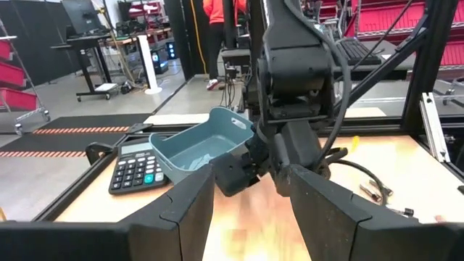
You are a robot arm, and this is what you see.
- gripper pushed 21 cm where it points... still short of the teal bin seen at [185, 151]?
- yes
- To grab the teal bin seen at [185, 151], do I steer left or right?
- left
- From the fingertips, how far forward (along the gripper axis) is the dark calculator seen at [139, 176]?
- about 32.4 cm
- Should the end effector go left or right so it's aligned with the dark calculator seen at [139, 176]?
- left
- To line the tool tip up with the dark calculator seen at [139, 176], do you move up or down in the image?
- down
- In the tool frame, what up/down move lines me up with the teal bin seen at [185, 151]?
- down by 16.3 cm
